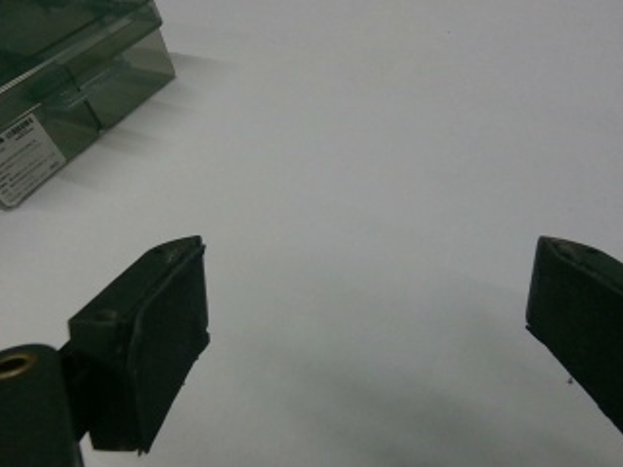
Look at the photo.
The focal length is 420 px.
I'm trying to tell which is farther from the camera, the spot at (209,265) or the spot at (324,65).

spot at (324,65)

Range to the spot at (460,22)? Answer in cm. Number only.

27.1

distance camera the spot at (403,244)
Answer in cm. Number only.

16.3

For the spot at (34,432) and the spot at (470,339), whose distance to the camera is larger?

spot at (470,339)

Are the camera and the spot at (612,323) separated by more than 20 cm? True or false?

false

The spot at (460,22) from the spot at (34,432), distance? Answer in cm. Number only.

30.3

